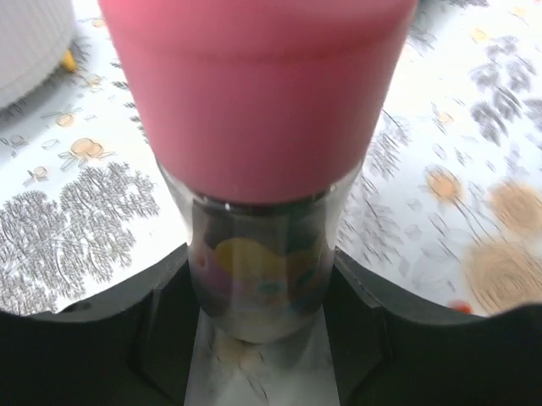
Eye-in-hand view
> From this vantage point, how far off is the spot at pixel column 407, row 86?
205 mm.
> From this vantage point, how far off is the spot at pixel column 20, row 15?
154 mm.
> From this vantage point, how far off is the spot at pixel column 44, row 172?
172 mm.
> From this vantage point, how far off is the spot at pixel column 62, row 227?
157 mm.
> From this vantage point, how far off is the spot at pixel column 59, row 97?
196 mm.
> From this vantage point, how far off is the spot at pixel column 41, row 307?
140 mm.
